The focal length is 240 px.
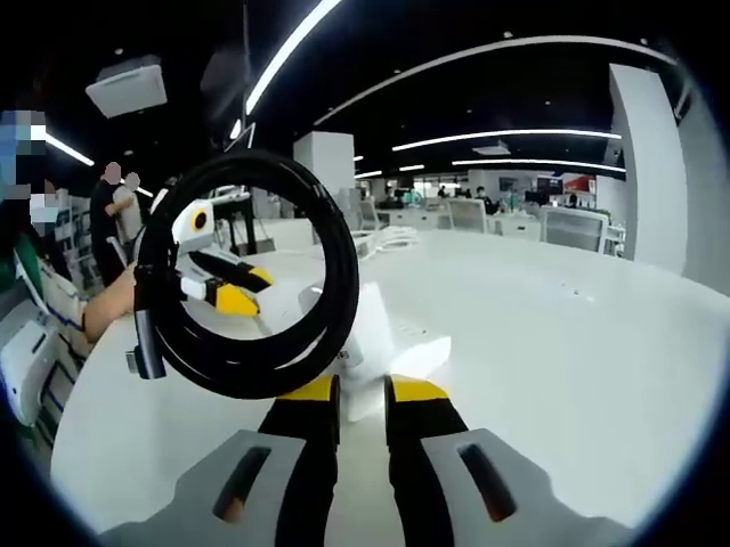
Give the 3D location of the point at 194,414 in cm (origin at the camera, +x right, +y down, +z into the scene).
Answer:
(-11.7, 9.7, 11.4)

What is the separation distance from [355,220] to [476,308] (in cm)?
387.9

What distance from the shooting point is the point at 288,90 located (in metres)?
2.84

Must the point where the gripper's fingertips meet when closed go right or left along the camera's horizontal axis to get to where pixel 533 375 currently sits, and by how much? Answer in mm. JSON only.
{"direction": "right", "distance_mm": 118}

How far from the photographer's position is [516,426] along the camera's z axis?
0.332ft

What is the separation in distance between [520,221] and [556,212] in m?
0.98

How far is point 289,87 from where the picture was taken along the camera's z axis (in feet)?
8.97

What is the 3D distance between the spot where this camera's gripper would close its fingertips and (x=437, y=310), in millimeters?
159

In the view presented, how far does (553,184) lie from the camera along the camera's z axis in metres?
3.50

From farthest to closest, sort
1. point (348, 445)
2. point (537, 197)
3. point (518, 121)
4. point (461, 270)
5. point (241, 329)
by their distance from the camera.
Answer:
point (537, 197), point (518, 121), point (461, 270), point (241, 329), point (348, 445)

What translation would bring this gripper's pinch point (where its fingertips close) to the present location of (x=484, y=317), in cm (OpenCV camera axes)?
(12.1, -0.6, 11.4)

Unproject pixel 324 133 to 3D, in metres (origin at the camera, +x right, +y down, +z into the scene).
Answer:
(-0.869, -3.019, 4.571)

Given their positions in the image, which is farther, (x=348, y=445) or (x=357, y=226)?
(x=357, y=226)

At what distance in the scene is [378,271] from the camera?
43.1 cm

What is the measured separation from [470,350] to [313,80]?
12.653 feet

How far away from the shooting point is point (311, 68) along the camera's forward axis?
90.80 inches

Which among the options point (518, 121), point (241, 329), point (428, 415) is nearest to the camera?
point (428, 415)

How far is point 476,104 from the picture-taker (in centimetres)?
293.5

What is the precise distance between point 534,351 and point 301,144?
18.479 feet

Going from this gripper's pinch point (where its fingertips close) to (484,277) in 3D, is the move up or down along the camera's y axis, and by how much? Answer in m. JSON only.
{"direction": "up", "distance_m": 0.048}

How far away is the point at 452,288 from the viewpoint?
33.0 cm

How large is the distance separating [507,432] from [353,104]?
4.61 meters

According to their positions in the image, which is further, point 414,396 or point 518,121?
point 518,121

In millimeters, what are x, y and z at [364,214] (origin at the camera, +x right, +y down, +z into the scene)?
(-3, -929, 3780)

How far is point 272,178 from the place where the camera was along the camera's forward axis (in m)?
0.08

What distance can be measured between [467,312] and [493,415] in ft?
0.50

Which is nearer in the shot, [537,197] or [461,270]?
[461,270]
